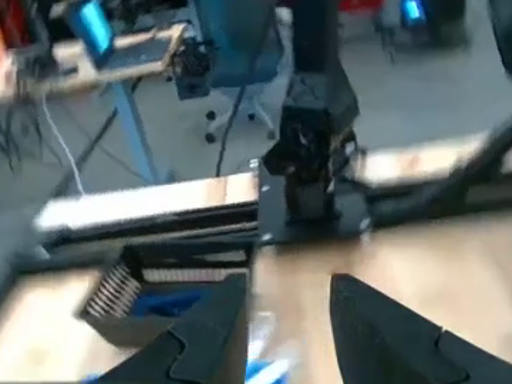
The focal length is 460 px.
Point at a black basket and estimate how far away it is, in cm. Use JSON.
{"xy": [178, 265], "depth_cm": 49.7}
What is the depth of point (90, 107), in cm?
368.8
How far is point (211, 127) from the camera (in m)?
3.155
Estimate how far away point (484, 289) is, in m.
0.426
